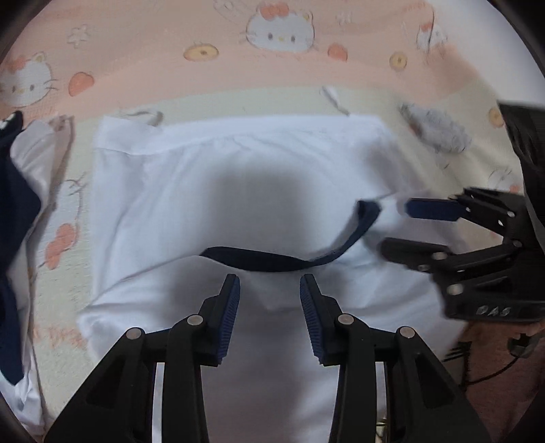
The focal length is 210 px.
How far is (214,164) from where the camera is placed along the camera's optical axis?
7.46 inches

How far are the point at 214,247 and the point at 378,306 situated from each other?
0.146m

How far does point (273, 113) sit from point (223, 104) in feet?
0.217

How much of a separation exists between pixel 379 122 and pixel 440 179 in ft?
0.457

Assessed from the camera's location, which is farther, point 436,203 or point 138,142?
point 138,142

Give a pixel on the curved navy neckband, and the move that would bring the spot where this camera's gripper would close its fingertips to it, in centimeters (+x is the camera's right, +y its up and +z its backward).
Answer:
(273, 262), offset (0.3, 0.9, -2.8)

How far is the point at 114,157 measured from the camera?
0.175 m

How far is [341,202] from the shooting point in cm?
19.4

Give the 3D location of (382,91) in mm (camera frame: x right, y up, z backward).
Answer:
(252, 304, -346)

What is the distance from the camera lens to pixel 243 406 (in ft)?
0.360

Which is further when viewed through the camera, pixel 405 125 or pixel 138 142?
pixel 405 125

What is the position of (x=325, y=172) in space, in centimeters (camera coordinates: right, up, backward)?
(5.8, 5.7, -20.7)

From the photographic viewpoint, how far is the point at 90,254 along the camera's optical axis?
5.20 inches

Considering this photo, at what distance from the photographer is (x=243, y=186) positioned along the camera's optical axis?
0.604 feet

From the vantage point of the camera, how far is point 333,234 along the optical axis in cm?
17.8

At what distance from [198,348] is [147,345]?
0.076ft

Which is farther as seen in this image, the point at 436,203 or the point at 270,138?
the point at 270,138

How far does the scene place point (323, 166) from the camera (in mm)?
210
